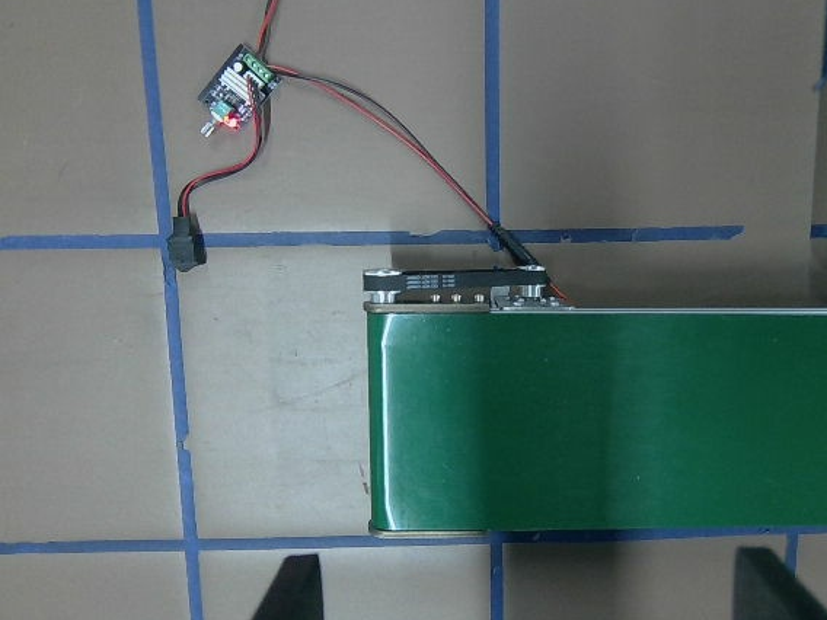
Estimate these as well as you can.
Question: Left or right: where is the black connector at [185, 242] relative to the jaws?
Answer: Left for the black connector at [185, 242].

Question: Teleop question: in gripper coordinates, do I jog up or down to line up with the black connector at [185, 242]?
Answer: It's up in the gripper's frame.

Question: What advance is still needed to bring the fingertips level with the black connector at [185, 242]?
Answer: Still 12.8 inches.

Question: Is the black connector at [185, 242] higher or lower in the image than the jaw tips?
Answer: In the image, the black connector at [185, 242] appears higher than the jaw tips.

